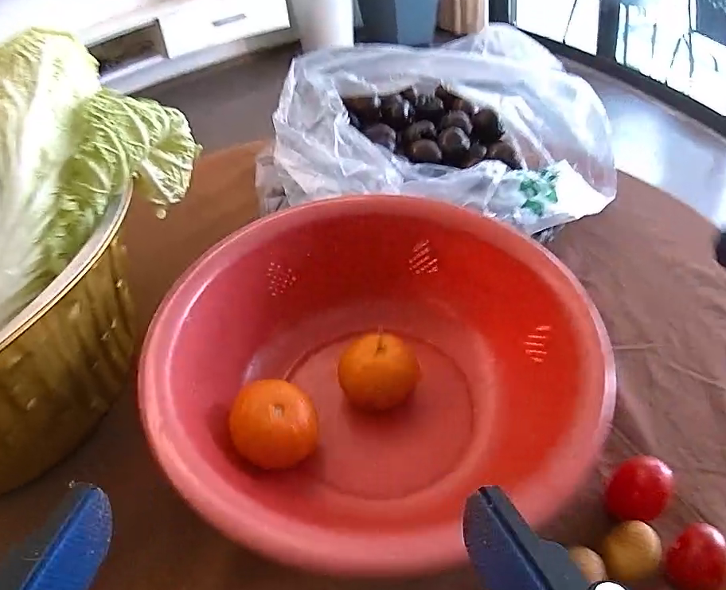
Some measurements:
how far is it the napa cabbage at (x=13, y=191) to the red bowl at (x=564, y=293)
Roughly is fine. 250 mm
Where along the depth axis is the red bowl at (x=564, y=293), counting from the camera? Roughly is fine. 212 mm
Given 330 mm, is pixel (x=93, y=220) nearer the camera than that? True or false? true
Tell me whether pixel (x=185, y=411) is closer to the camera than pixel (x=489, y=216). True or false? true
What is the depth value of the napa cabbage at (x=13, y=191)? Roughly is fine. 172 mm
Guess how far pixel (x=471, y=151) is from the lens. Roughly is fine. 363 mm
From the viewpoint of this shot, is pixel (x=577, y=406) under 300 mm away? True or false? true
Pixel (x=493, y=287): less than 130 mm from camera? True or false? false
